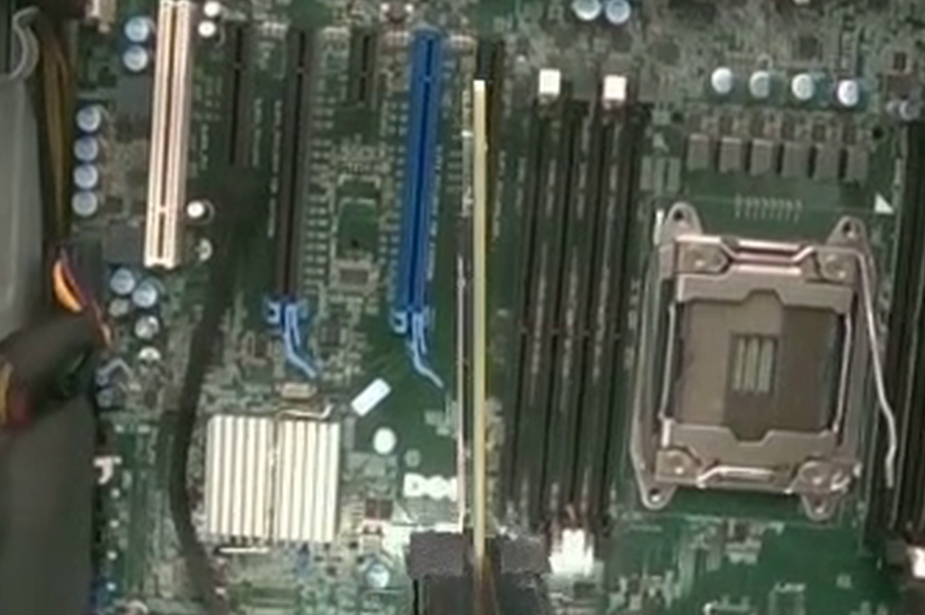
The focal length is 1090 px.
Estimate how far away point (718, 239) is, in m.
0.358
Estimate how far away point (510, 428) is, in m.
0.366
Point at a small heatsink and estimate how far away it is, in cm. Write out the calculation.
Position in the image: (270, 477)
Edges: (207, 478), (337, 482)
Size in pixels = √((337 − 207)² + (482 − 478)²) = 130 px
Physical size ≈ 4.4 cm
Depth = focal length × physical size / size in pixels = 1090 × 4.4 / 130 = 36.9 cm
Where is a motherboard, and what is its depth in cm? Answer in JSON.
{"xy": [355, 253], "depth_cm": 36.5}
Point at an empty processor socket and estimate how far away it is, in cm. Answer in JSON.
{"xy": [757, 358], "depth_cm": 36.3}
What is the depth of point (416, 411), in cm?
36.9
